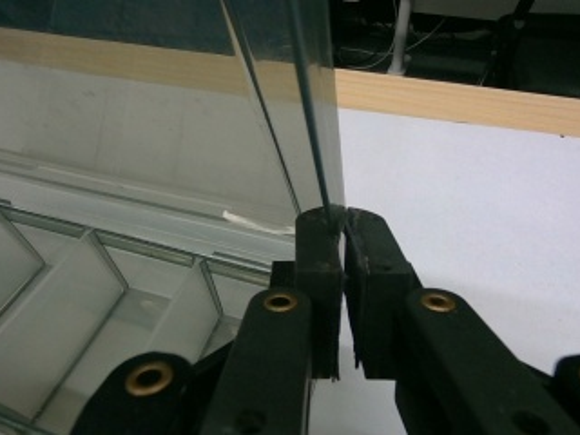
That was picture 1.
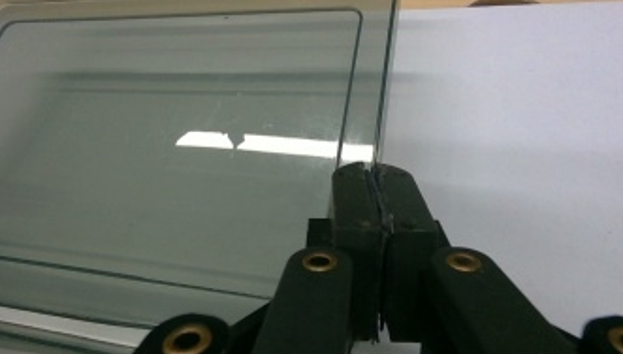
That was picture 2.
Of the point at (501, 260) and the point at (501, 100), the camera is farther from the point at (501, 100).
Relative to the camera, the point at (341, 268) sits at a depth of 6.9 centimeters.
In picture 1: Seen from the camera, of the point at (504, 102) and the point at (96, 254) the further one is the point at (504, 102).
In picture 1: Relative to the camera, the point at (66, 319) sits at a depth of 15.2 centimeters.
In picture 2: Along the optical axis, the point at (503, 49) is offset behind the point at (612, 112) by 2.5 centimeters.
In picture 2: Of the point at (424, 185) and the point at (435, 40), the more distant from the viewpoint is the point at (435, 40).
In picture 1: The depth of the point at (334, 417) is 14.2 centimeters.
